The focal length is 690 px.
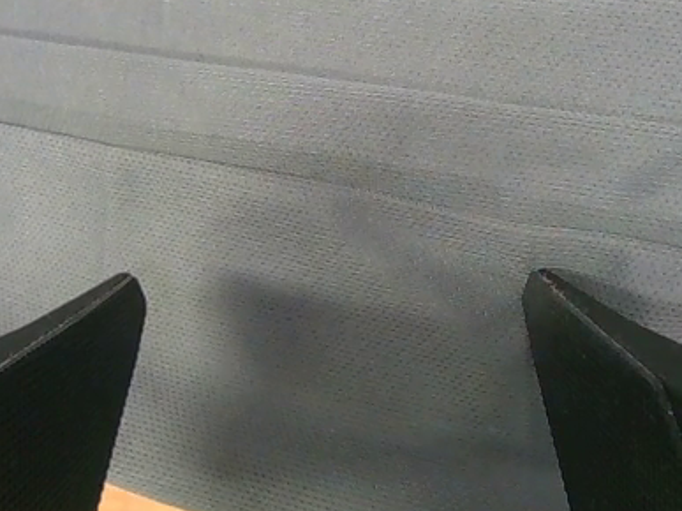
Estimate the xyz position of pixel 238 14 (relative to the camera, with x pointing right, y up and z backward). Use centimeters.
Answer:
(-2.5, 5.8, -16.4)

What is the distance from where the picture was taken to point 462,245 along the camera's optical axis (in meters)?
0.152

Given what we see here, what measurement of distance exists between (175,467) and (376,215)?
3.17 inches

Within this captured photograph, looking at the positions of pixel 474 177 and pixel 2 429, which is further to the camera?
pixel 474 177

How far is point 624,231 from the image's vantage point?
14.3 cm

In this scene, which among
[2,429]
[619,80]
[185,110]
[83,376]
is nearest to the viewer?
[2,429]

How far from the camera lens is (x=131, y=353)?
0.476 ft

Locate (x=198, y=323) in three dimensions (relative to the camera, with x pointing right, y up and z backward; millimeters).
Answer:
(-35, -16, -171)

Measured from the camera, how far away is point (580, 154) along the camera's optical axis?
14.2 cm

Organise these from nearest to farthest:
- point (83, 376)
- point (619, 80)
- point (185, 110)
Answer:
1. point (83, 376)
2. point (619, 80)
3. point (185, 110)

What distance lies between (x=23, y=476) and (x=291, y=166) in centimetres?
8.7

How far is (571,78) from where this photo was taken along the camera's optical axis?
0.145 metres

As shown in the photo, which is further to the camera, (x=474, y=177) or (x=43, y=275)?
(x=43, y=275)

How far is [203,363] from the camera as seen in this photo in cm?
17.1

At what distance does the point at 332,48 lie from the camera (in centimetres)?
15.8

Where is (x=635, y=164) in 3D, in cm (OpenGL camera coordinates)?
(6.0, 1.9, -13.9)

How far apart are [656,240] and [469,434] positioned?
57 mm

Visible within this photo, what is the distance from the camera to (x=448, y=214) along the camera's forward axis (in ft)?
0.502

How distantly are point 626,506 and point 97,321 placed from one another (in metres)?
0.092

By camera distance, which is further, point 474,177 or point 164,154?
point 164,154

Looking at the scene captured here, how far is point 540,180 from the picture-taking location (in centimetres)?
14.6

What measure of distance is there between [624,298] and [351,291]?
59mm

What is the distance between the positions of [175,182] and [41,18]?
0.059 m
